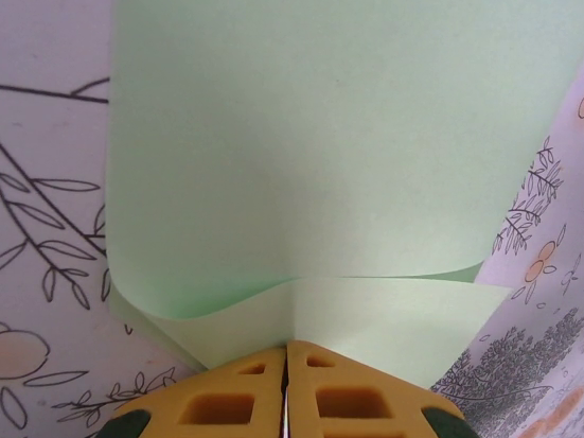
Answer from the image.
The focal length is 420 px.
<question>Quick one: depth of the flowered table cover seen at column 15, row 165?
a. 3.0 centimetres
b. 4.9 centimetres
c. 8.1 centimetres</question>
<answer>b</answer>
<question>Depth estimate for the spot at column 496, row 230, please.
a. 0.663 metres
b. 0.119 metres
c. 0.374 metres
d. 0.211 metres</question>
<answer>b</answer>
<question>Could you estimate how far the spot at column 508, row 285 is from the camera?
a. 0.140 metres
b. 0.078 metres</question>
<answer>a</answer>
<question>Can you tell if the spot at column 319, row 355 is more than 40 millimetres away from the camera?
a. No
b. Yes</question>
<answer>b</answer>
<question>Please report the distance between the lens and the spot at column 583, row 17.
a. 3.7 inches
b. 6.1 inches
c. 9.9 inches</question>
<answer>a</answer>
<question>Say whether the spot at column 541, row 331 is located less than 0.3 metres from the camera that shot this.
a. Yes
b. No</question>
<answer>a</answer>
